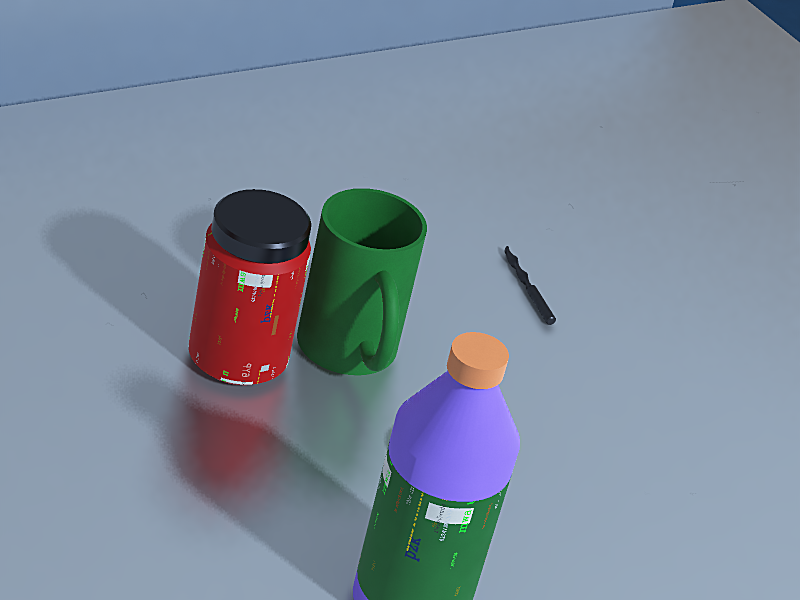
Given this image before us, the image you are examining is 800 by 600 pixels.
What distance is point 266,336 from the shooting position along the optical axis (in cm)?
117.5

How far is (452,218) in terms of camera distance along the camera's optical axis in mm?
1394

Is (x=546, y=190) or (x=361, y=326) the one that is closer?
(x=361, y=326)

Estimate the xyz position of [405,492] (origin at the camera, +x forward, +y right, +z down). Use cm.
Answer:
(100.2, 0.3, 10.2)

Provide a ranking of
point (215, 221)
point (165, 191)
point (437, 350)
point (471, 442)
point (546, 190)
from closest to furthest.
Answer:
point (471, 442) → point (215, 221) → point (437, 350) → point (165, 191) → point (546, 190)

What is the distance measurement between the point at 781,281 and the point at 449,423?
509mm

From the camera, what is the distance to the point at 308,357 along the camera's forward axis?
1.238 meters

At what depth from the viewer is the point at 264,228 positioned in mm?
1146

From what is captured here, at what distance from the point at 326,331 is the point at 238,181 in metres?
0.207

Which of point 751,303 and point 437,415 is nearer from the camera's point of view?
point 437,415

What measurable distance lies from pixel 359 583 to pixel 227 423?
0.159m

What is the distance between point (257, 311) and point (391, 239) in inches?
4.82

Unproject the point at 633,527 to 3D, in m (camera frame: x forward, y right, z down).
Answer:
(1.169, 0.144, 0.140)

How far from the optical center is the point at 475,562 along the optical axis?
103.6 centimetres

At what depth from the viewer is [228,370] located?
1.189 m

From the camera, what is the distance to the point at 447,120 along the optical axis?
4.921ft

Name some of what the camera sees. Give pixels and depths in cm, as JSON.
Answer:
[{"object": "mug", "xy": [360, 280], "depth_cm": 118.5}]

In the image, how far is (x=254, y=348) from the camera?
46.39 inches
